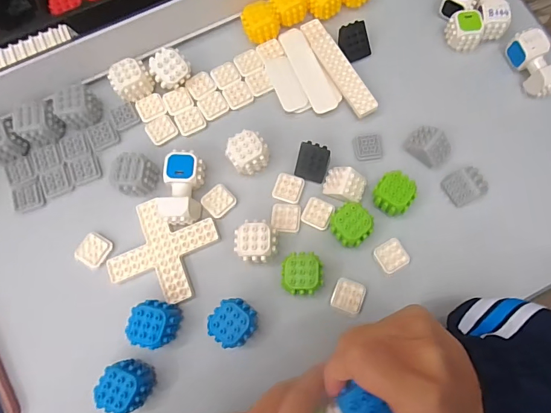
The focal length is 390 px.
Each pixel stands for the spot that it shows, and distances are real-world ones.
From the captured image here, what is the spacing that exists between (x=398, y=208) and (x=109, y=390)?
283 millimetres

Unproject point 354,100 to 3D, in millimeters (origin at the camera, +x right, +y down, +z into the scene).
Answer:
(84, -111, 401)

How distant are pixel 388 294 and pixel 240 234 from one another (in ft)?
0.485

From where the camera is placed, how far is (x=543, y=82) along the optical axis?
0.366 meters

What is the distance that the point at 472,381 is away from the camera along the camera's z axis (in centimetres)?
22.7

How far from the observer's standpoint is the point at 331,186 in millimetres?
382

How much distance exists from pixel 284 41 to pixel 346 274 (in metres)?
0.264

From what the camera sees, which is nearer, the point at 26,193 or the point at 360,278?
the point at 360,278

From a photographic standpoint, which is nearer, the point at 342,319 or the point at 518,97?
the point at 342,319

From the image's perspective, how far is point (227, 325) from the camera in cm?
34.1

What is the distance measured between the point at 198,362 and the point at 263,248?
0.383 ft

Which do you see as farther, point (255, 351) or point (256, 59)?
point (256, 59)

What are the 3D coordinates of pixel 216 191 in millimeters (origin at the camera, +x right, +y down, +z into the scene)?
(-56, -15, 402)

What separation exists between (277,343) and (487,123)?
32.1 centimetres

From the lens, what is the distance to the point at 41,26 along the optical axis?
420mm

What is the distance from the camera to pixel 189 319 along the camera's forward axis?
0.383 metres

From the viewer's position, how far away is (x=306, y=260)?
347 mm

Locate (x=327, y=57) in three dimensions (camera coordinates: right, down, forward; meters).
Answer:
(0.057, -0.162, 0.417)

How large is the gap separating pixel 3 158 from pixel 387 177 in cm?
37.6

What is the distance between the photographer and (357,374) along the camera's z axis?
7.69 inches

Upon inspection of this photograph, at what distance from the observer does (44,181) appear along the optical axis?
428 mm
